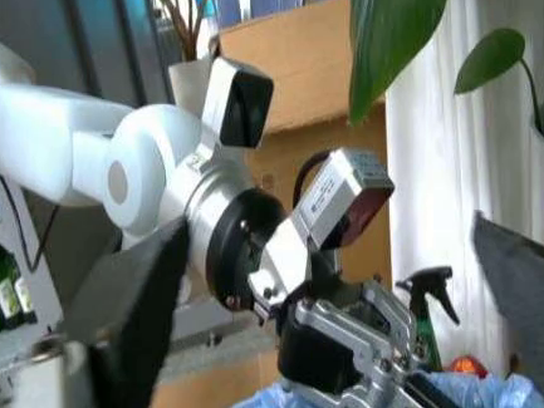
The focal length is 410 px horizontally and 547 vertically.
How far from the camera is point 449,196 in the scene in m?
0.67

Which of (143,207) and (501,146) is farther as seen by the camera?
(501,146)

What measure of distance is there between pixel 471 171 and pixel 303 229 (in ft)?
1.61

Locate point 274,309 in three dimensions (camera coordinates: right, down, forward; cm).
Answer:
(0.2, 4.7, 24.0)

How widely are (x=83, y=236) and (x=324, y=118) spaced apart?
2.712 feet

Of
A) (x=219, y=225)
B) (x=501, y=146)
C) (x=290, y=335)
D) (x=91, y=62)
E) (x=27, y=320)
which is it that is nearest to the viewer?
(x=290, y=335)

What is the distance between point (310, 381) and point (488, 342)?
1.947 ft

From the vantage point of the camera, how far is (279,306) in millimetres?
238

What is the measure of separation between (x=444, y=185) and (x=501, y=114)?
0.388 feet

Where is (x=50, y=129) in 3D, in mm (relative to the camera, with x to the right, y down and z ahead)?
(-208, -52, 393)

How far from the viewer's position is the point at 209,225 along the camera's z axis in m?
0.28

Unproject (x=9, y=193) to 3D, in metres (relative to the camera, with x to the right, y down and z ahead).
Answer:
(-0.575, -0.015, 0.911)

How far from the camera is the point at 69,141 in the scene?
38.5 cm

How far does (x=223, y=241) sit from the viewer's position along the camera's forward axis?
0.899 feet

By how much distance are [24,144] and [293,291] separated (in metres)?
0.33

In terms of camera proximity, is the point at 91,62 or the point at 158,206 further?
the point at 91,62

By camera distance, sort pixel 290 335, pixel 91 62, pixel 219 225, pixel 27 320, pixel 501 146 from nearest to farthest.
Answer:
pixel 290 335, pixel 219 225, pixel 501 146, pixel 27 320, pixel 91 62

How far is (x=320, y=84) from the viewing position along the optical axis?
0.79 m

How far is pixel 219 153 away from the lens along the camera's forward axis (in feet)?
0.98

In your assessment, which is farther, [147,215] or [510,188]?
[510,188]

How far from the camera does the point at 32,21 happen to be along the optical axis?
4.038 ft

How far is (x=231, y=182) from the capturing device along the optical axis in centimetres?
29.3

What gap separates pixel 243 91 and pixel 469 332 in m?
0.59
